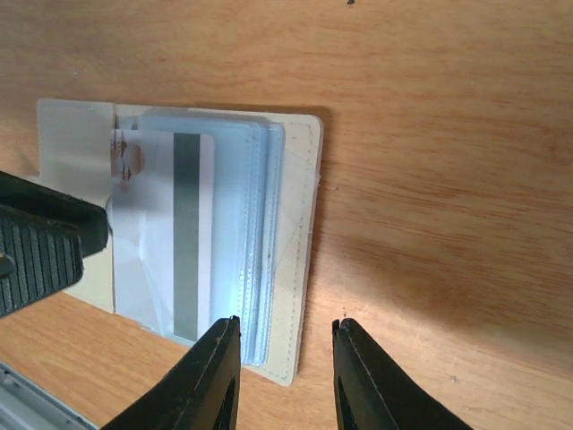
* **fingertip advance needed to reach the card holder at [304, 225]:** 0.040 m
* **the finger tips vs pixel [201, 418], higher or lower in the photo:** higher
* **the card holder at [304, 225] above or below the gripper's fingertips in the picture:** above
